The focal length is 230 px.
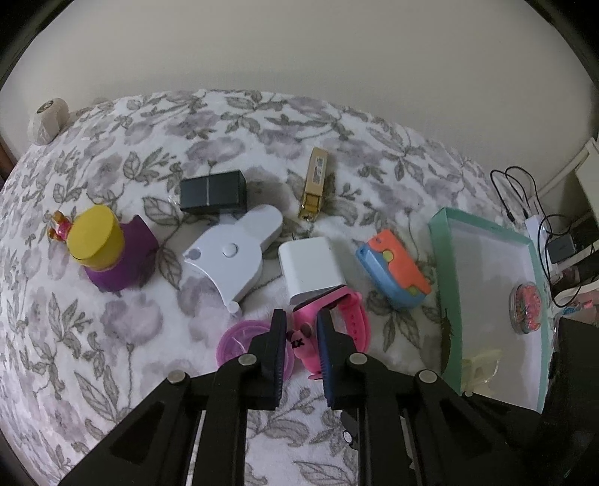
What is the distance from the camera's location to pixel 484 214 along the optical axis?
24.9 centimetres

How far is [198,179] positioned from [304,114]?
0.190m

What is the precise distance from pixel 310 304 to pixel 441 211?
0.173 metres

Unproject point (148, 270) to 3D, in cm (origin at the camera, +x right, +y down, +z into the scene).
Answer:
(-12.8, 1.1, 16.6)

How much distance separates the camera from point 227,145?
0.227m

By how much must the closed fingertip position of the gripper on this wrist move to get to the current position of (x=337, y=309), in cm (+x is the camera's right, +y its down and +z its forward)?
(2.7, 0.2, 2.6)

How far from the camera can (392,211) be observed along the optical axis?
0.220 m

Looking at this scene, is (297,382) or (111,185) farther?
(111,185)

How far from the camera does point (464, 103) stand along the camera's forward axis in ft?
0.814

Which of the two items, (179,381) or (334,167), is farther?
(334,167)

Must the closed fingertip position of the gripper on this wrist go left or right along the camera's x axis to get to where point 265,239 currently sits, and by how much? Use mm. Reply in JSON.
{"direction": "left", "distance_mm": 24}

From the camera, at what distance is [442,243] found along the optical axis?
0.635 feet

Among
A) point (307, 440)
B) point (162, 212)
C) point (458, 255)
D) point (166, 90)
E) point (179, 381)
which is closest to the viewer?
point (179, 381)

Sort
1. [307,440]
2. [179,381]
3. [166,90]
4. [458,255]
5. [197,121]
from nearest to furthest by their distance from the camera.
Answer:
1. [179,381]
2. [307,440]
3. [458,255]
4. [197,121]
5. [166,90]

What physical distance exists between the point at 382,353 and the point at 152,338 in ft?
0.608

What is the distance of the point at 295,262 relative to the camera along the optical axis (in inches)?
6.32

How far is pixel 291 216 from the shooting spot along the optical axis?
0.662 feet

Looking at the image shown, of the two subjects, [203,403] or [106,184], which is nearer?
[203,403]

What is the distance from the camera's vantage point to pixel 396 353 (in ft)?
0.551

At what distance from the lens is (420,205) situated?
0.757 ft

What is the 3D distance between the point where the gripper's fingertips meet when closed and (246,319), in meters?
0.053

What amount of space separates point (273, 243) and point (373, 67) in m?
0.314

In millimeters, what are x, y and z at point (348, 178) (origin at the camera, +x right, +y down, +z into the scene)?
(53, -82, 227)

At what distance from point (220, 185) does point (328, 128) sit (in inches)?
7.02

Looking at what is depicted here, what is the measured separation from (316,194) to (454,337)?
17.4 centimetres

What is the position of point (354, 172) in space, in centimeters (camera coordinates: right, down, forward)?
(6.0, -9.1, 23.2)

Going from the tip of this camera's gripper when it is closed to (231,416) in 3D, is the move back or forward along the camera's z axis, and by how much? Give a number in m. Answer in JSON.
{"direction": "back", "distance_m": 0.079}
